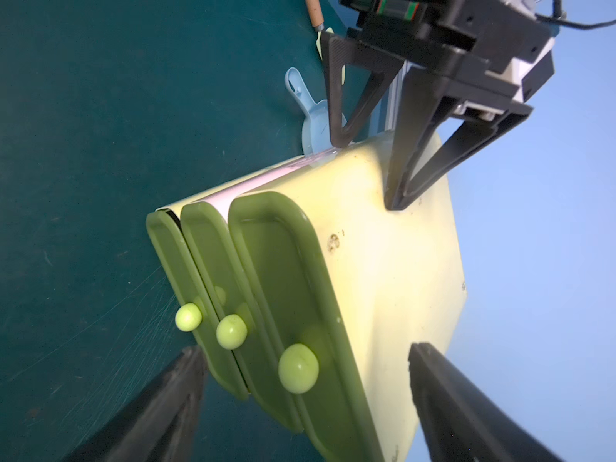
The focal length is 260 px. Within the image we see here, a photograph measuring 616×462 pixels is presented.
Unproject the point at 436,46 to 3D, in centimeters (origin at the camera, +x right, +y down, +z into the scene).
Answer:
(5.5, -7.4, 11.1)

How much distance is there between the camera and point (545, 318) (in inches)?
17.13

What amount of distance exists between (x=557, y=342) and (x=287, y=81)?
1.877 ft

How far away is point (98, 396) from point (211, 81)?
34.1cm

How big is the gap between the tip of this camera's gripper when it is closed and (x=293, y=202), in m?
0.071

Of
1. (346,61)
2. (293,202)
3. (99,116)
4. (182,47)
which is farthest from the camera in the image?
(182,47)

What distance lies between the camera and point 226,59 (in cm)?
34.7

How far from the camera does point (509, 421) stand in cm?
6.6

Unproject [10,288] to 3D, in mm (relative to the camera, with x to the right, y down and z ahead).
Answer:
(-230, 42, 194)

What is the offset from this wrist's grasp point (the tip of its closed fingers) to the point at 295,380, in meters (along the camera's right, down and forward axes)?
(-0.010, 0.030, 0.052)

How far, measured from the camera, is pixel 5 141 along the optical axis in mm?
195

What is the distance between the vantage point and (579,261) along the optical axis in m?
0.422

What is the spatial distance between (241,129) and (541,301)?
1.774ft

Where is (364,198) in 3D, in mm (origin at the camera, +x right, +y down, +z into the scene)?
(34, -18, 158)

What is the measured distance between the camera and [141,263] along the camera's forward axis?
0.259 meters

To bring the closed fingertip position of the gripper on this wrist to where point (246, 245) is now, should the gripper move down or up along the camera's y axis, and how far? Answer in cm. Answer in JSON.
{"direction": "up", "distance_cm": 4.1}

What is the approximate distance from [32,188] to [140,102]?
12.3 cm

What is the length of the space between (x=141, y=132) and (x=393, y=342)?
0.988 feet

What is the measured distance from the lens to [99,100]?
240 mm

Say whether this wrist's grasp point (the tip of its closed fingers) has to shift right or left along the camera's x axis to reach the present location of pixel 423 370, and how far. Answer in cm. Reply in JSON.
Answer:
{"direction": "right", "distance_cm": 3.7}

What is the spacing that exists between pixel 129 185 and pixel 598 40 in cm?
72.6

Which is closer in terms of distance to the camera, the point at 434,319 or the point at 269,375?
the point at 269,375

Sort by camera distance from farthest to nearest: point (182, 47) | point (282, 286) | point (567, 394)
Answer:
point (567, 394) → point (182, 47) → point (282, 286)

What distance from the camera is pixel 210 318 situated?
23.4cm

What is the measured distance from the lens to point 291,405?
203 mm

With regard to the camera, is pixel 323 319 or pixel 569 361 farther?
pixel 569 361

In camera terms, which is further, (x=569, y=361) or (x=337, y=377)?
(x=569, y=361)
